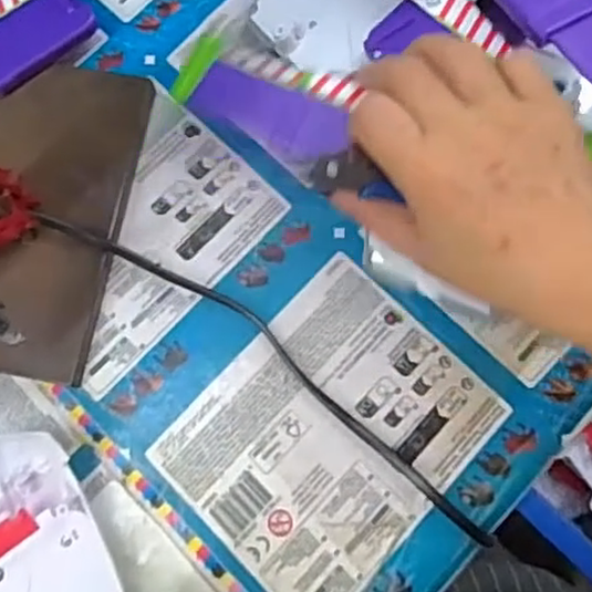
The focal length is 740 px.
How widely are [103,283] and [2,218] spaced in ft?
0.199

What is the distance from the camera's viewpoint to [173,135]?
38.3 cm

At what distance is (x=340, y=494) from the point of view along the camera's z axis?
0.357 meters

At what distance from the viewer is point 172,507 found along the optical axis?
35.6 cm

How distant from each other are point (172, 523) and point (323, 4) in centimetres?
26.3

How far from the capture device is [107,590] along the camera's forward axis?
335 mm

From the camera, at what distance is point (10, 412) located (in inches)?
14.22

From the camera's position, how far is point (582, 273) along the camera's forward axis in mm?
283

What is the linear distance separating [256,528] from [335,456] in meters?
0.048

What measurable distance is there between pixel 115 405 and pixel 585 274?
0.218 metres

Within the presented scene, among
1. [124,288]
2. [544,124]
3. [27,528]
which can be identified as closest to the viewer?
[544,124]

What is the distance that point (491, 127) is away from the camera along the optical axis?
11.18 inches

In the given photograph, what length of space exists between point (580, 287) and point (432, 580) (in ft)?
0.496

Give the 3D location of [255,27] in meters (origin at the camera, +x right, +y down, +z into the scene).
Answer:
(-0.022, -0.143, 0.375)

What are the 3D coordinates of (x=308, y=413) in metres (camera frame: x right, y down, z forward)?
(0.005, 0.053, 0.364)

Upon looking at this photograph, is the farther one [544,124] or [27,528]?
[27,528]

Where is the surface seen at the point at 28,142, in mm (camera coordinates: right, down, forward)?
(-136, -78, 363)

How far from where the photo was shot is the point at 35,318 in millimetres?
357

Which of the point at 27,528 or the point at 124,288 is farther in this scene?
the point at 124,288

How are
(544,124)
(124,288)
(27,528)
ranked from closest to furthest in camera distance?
(544,124), (27,528), (124,288)

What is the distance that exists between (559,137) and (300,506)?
0.649 feet

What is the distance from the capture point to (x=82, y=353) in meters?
0.359
